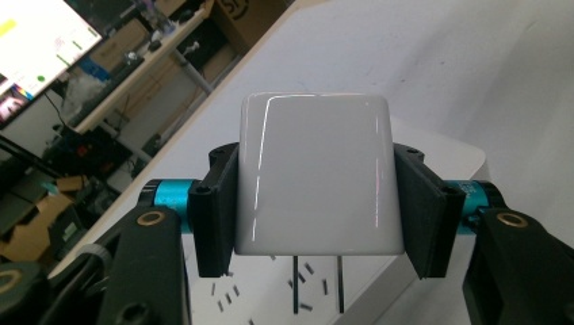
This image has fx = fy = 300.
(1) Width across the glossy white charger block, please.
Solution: Something like 0.04 m.
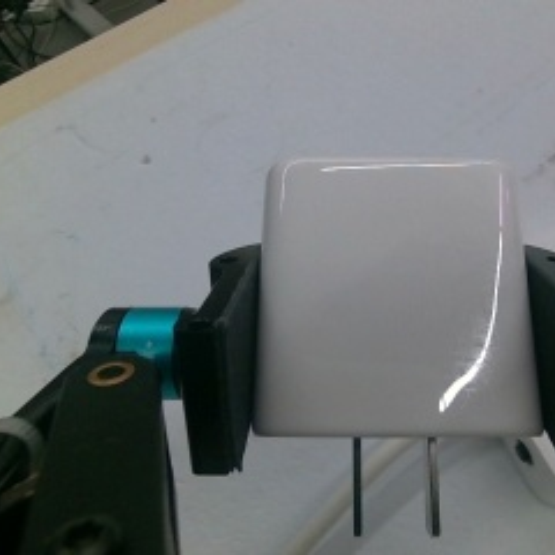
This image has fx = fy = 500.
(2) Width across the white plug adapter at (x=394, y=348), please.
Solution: Something like 0.04 m.
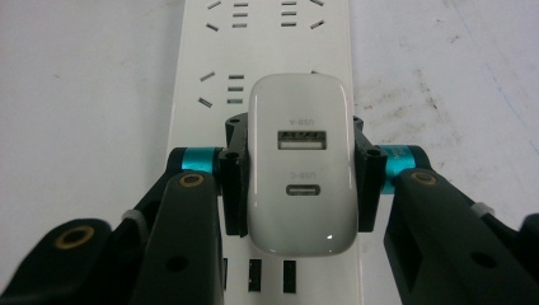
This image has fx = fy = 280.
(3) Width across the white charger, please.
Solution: Something like 0.03 m.
